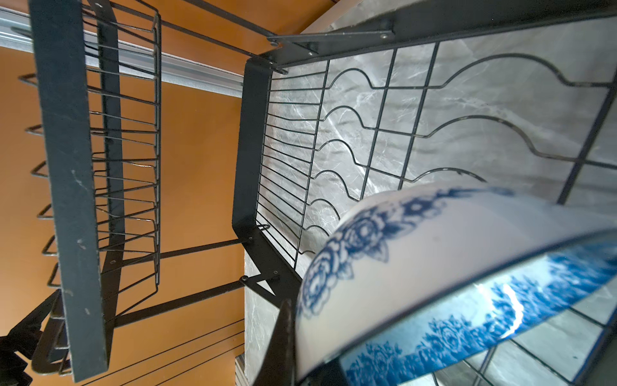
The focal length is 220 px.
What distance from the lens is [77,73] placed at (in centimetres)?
11.0

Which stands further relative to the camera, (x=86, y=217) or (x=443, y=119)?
(x=443, y=119)

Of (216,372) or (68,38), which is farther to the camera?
(216,372)

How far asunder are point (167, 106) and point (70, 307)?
0.47 m

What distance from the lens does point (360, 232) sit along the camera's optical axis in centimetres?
6.9

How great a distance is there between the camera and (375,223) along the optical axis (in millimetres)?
68

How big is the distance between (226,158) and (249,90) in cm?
26.7

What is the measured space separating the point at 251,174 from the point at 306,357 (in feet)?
1.20

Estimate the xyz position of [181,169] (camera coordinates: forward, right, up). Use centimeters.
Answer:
(52.8, -29.2, 4.2)

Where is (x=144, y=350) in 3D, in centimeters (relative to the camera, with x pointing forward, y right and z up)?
(51.6, -37.5, -36.4)

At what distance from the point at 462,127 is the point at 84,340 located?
11.98 inches

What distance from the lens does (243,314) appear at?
2.115ft

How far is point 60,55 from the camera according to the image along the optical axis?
10.5 centimetres

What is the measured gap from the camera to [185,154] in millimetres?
529

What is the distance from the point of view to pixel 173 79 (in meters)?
0.49

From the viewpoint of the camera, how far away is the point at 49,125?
10.9 cm

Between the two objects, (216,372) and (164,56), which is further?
(216,372)
